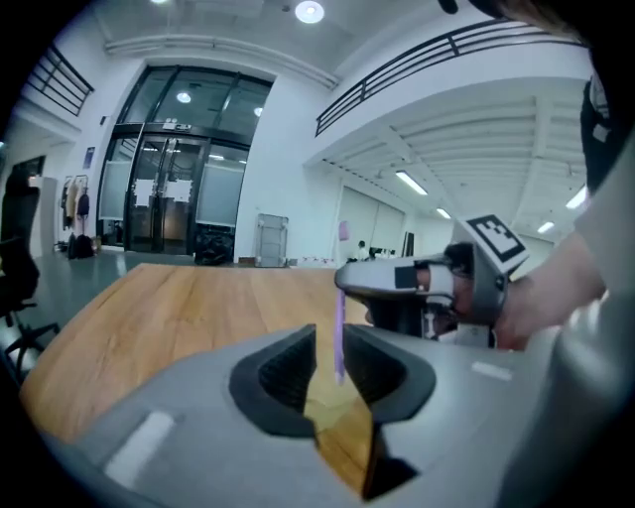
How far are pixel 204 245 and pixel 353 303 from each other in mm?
2629

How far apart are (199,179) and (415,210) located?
21.573ft

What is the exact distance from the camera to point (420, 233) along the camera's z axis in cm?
521.2

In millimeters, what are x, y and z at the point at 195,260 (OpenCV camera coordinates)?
(-2104, 130, 2098)

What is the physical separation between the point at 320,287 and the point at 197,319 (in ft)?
1.369

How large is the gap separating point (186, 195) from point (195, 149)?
0.907m

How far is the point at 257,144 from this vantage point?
2305mm

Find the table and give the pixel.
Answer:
(180, 299)

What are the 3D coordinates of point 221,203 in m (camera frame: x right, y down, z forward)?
(-1.894, -0.936, 2.487)

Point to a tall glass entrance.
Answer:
[170, 189]

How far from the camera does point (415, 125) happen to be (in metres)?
1.309

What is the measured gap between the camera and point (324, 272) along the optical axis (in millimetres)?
789

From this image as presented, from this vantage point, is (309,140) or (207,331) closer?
(207,331)

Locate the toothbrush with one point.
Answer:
(340, 338)

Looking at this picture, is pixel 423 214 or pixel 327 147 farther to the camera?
pixel 423 214

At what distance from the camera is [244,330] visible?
0.266m

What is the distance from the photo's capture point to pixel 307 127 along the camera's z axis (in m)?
2.593

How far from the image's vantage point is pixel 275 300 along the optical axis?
0.416 meters

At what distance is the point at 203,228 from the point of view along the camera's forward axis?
7.872 ft
